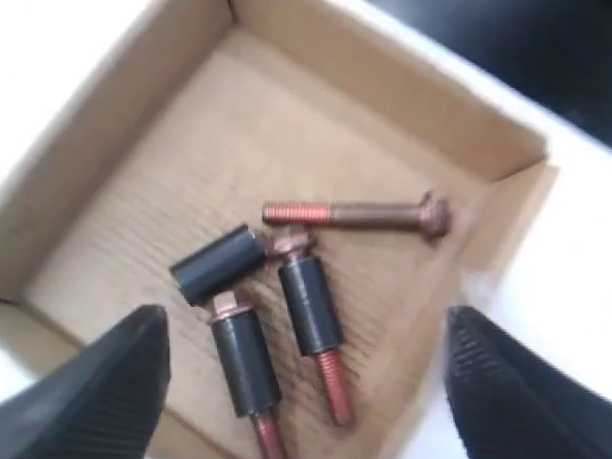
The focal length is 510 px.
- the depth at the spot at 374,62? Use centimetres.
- Along the camera's viewing axis, the spot at 374,62 is 20.4 cm out.
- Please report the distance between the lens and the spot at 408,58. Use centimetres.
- Measured from the camera, the spot at 408,58 is 19.6 cm away.
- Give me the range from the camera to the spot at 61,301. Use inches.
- The distance from the camera to the spot at 61,301 is 8.5 in.
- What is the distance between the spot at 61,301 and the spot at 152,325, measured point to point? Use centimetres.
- The real-world distance between the spot at 61,301 and the spot at 152,325 is approximately 13.1 cm.
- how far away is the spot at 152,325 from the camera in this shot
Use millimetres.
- From the lens, the spot at 152,325 is about 106 mm away.
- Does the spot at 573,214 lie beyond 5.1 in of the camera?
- yes
